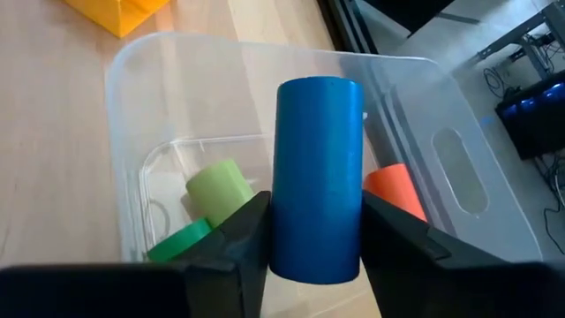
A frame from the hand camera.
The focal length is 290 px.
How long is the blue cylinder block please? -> It's about 62 millimetres long.
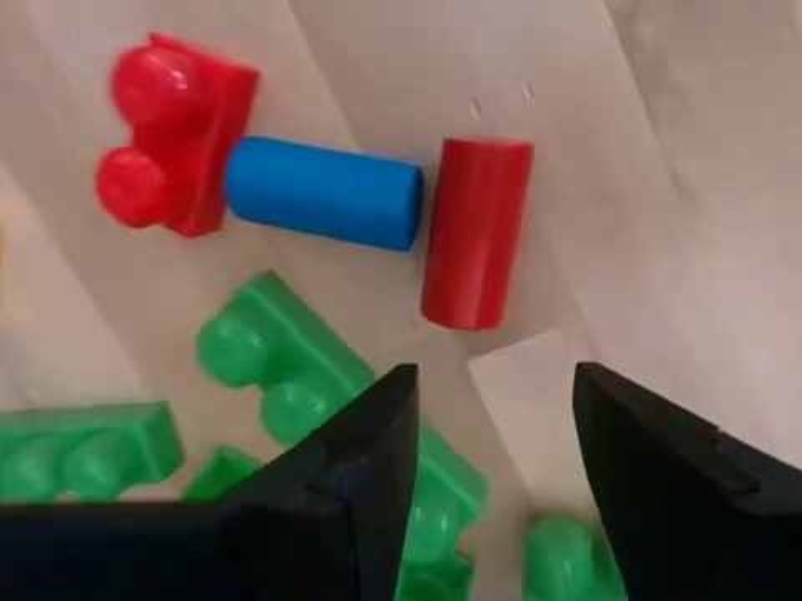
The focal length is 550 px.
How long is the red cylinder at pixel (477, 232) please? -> It's about 60 millimetres long.
